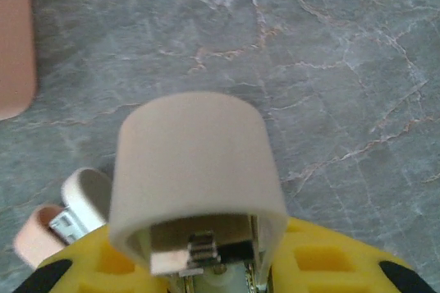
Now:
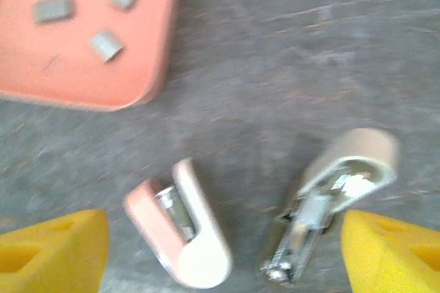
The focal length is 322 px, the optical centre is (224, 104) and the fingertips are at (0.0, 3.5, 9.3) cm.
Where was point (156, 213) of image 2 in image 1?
[52, 246]
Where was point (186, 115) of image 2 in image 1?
[77, 114]
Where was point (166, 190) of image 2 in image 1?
[60, 216]
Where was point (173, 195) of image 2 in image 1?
[70, 218]
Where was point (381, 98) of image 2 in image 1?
[313, 33]
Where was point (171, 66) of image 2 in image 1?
[44, 58]
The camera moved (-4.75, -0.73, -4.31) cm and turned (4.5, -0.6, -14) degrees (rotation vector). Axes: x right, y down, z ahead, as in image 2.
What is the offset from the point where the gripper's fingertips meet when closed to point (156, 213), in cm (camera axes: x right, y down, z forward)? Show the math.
Match in image 1: (52, 246)
Lens distortion: small
With the camera's turn undone = (52, 246) rotated by (-4.5, 0.6, 14) degrees = (18, 229)
Disparity in x = 18 - 156 = -138 px
Pixels from centre = 18 - 224 = -206 px
Depth = (focal length × move right - pixels from centre × move ahead) / disparity = (322 × (-4.75) - (-206) × (-4.31)) / (-138) = (-1529.5 - 887.86) / (-138) = -2417.36 / (-138) = 17.5 cm
Right of the camera = (x - centre x) × depth / focal length = (156 - 224) × 17.5 / 322 = -3.7 cm
Down from the camera = (y - centre y) × depth / focal length = (213 - 104) × 17.5 / 322 = 5.9 cm
From the fingertips = (right, down, depth) - fingertips = (-3.7, 5.9, 17.5) - (0.0, 3.5, 9.3) = (-3.7, 2.4, 8.2) cm
Between the fingers? no
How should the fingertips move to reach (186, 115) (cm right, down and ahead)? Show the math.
Match in image 1: (77, 114)
Lens distortion: small
With the camera's turn undone = (77, 114) rotated by (-4.5, 0.6, 14) degrees = (80, 104)
Disparity in x = 80 - 186 = -106 px
Pixels from centre = 80 - 224 = -144 px
Depth = (focal length × move right - pixels from centre × move ahead) / disparity = (322 × (-4.75) - (-144) × (-4.31)) / (-106) = (-1529.5 - 620.64) / (-106) = -2150.14 / (-106) = 20.3 cm
Right of the camera = (x - centre x) × depth / focal length = (186 - 224) × 20.3 / 322 = -2.4 cm
Down from the camera = (y - centre y) × depth / focal length = (115 - 104) × 20.3 / 322 = 0.7 cm
From the fingertips = (right, down, depth) - fingertips = (-2.4, 0.7, 20.3) - (0.0, 3.5, 9.3) = (-2.4, -2.8, 11.0) cm
Between the fingers? no
